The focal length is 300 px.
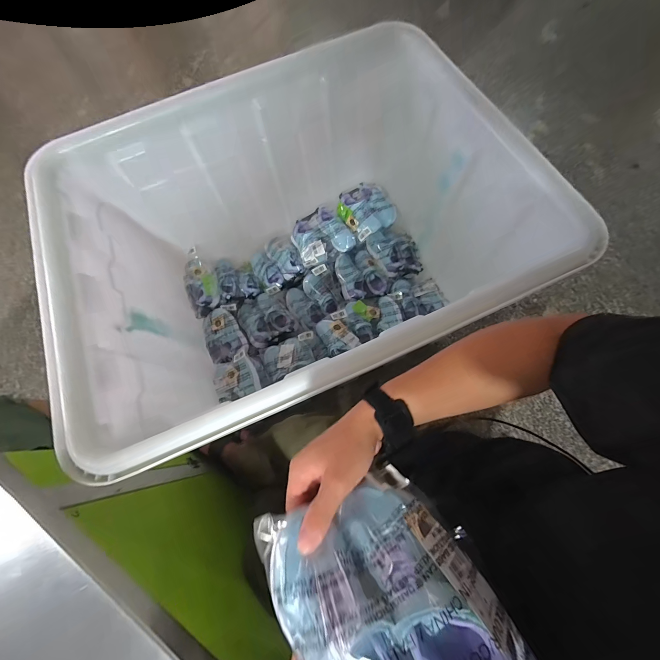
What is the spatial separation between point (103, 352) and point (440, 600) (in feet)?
2.098

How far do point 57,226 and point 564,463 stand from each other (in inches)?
39.35

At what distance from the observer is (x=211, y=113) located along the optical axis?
722 mm

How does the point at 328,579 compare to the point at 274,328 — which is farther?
the point at 274,328

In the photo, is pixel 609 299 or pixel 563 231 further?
pixel 609 299

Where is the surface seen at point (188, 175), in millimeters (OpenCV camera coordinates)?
(-390, -426, 840)

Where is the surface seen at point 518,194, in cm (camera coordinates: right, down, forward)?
(36.3, -26.1, 58.7)

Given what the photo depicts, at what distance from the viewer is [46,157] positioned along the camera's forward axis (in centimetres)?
66.1

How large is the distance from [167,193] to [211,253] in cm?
26.2

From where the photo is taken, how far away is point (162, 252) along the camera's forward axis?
3.142ft

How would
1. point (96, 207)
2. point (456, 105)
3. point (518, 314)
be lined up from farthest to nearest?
point (518, 314), point (96, 207), point (456, 105)

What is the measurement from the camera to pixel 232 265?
3.719 feet

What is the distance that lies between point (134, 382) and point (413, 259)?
89.2 centimetres

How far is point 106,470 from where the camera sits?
458 millimetres

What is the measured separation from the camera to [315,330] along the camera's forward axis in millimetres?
999

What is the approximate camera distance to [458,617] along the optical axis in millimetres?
225

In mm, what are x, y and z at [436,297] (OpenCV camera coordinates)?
(359, -108, 1026)

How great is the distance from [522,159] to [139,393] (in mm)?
877

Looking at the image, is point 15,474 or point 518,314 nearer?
point 15,474

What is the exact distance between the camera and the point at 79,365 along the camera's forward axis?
0.530 m

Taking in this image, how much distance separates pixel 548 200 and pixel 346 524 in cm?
62.8

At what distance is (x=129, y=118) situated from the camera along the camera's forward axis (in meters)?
0.700

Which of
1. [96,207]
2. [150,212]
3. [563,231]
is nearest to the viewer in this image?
[563,231]
